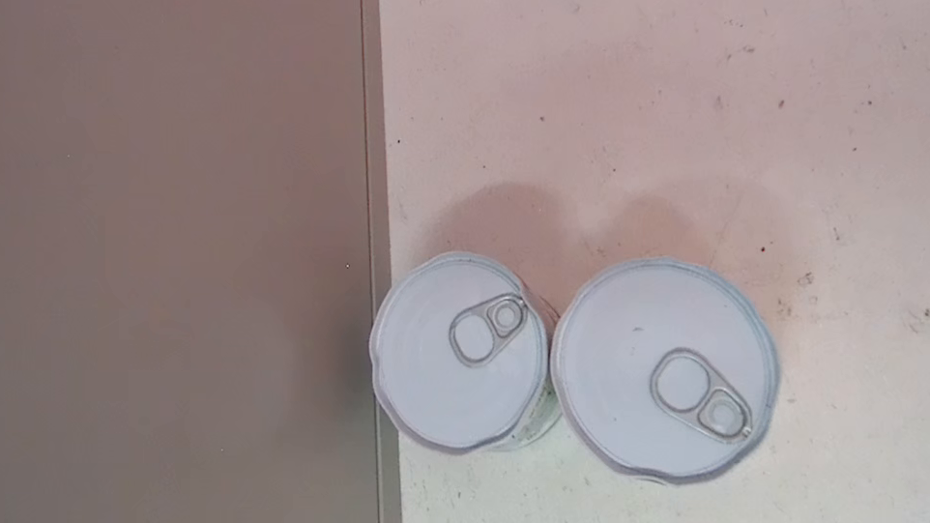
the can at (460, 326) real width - 7.3 centimeters.
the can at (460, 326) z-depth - 26.3 centimeters.
